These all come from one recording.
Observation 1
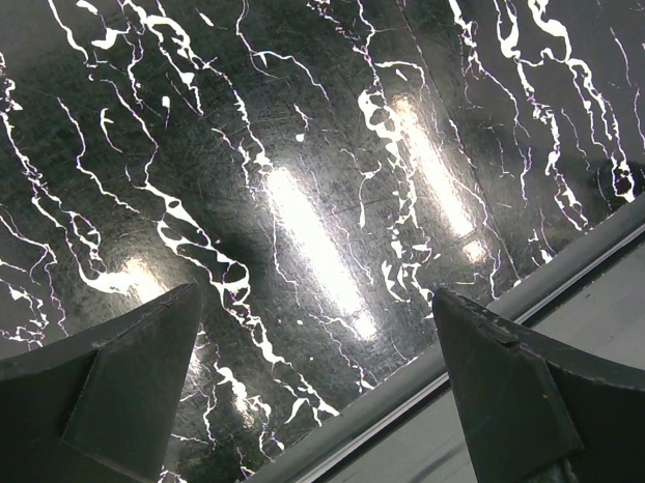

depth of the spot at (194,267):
274 mm
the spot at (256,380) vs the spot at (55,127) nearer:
The spot at (55,127)
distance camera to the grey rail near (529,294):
354 mm
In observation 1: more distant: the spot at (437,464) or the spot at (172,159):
The spot at (437,464)
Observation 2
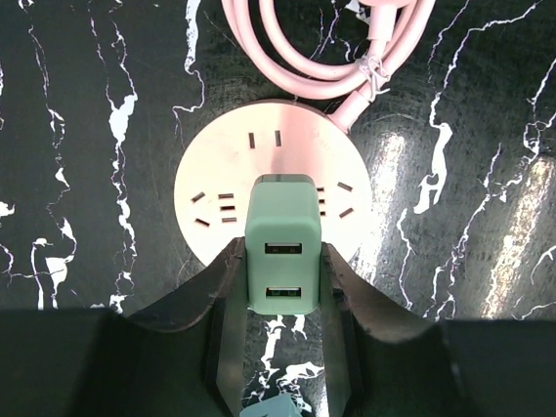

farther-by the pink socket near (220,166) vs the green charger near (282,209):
54 mm
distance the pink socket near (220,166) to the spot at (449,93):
125 mm
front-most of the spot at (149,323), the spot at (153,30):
The spot at (149,323)
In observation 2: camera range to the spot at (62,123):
216 mm
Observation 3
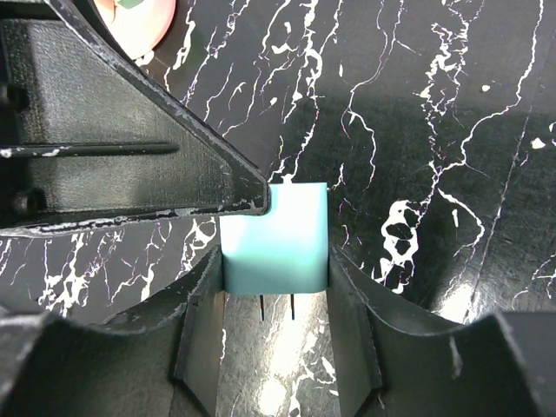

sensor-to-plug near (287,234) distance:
125 mm
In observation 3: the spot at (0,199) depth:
91 mm
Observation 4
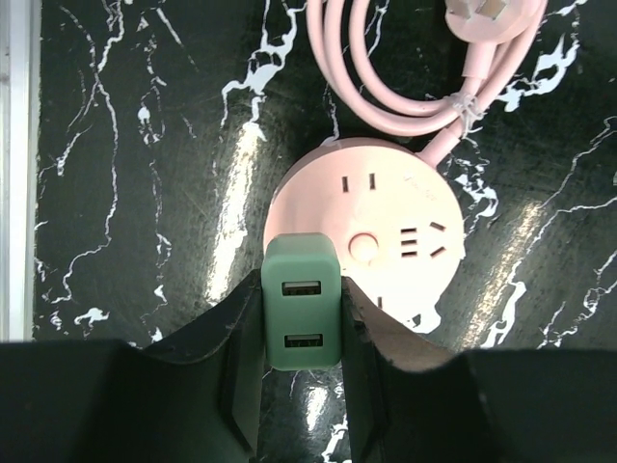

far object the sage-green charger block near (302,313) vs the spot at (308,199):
The spot at (308,199)
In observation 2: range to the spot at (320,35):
192 mm
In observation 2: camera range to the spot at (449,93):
196 mm
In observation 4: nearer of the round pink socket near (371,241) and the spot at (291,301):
The spot at (291,301)
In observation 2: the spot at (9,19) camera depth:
201 mm
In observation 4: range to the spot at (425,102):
183 mm
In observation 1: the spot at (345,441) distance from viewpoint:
322 mm
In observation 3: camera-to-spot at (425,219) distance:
224 mm
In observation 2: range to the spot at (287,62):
198 mm
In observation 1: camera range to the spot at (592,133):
351 mm
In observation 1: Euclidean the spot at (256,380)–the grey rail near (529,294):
244 mm
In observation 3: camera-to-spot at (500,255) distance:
204 mm
